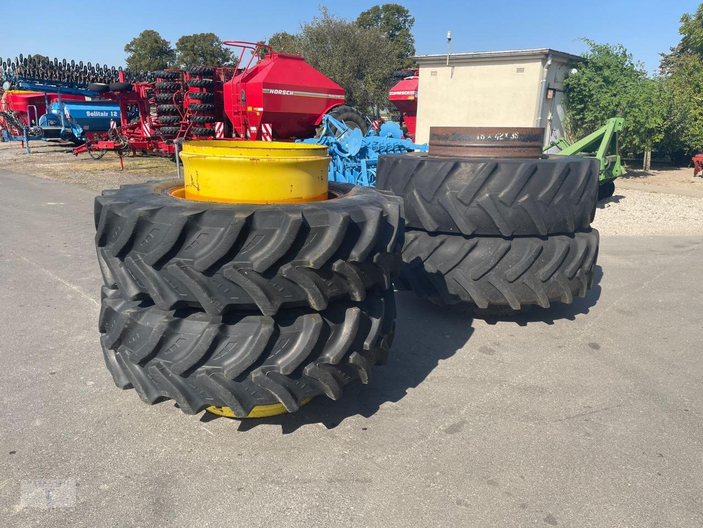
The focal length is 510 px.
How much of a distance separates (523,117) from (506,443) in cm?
1260

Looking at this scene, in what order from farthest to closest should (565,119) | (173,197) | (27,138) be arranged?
(27,138) → (565,119) → (173,197)

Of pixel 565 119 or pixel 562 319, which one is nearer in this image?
pixel 562 319

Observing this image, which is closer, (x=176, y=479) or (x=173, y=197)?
(x=176, y=479)

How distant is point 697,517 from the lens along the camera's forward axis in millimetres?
2025

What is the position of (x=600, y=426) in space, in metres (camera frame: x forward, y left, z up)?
(2.64, -1.29, -0.85)

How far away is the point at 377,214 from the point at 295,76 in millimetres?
9399

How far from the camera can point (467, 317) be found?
4168 millimetres

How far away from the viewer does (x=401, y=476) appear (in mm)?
2258

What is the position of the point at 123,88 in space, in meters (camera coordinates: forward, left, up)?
(15.09, 6.77, 5.22)

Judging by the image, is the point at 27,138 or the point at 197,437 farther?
the point at 27,138

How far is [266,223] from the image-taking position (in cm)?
218

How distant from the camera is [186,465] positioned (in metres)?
2.31

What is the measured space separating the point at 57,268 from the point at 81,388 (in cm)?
277

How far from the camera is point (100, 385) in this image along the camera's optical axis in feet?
9.82

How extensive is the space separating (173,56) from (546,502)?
5187cm

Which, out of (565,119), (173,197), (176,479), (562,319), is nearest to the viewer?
(176,479)

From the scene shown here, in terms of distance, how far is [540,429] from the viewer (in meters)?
2.61

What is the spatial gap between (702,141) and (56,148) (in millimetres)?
24646

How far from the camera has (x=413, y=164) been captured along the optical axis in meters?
3.99

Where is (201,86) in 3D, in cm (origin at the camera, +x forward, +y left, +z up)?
(1226, 362, 428)

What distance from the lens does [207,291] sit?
7.20 ft

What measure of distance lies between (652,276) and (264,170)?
4609mm
